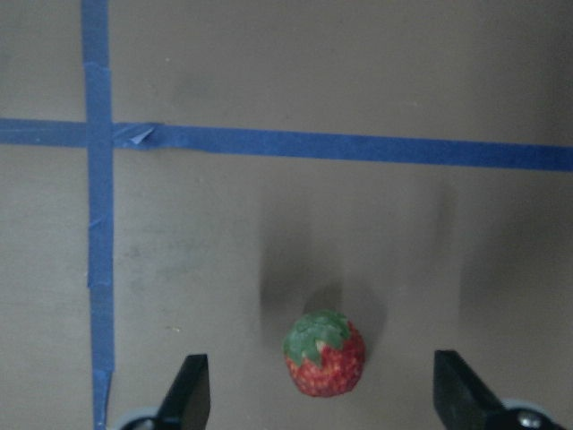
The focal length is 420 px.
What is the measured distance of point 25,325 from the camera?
0.584ft

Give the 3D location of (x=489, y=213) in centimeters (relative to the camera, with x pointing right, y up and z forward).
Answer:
(8.2, 0.1, 17.0)

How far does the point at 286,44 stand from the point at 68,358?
161 millimetres

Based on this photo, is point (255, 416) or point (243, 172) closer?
point (243, 172)

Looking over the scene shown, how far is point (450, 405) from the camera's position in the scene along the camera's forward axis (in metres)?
0.133

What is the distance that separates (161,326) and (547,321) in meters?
0.167

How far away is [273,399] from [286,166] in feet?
0.342

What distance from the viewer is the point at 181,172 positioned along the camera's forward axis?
0.543ft

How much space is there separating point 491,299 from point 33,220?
0.194 m

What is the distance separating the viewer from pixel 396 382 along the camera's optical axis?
0.185 metres

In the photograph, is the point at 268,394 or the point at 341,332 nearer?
the point at 341,332

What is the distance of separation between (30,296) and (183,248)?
0.069 metres

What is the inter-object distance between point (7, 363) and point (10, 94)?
0.115 m

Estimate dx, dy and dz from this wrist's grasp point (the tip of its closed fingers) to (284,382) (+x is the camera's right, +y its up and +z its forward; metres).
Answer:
(-0.014, -0.016, 0.024)

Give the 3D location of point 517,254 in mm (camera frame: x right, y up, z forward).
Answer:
(96, -16, 173)

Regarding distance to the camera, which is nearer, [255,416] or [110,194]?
[110,194]

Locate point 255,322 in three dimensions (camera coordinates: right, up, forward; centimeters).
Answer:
(-1.4, -4.5, 17.8)

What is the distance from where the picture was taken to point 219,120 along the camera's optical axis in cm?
16.2

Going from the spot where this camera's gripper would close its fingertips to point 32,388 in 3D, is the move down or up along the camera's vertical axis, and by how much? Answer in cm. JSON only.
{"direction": "down", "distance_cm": 1.9}

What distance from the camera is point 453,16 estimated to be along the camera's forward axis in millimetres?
155

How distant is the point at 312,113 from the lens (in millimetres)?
161

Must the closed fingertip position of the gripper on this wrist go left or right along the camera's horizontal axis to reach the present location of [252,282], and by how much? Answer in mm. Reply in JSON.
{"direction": "left", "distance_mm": 27}

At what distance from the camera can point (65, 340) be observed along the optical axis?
0.589 ft

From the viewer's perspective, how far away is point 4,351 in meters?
0.180

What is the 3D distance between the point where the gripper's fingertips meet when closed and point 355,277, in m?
0.039
